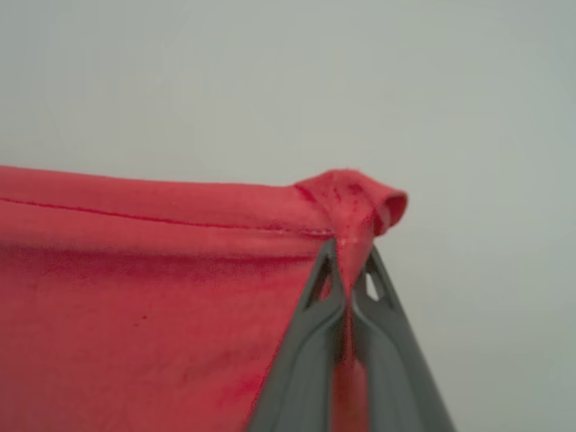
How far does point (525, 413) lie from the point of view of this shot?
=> Approximately 31.6 cm
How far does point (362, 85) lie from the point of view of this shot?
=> Approximately 28.2 cm
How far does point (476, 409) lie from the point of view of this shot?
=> Approximately 32.4 cm
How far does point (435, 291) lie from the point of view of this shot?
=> Approximately 30.3 cm
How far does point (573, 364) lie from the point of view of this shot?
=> Approximately 29.5 cm
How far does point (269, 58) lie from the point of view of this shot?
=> Approximately 29.0 cm
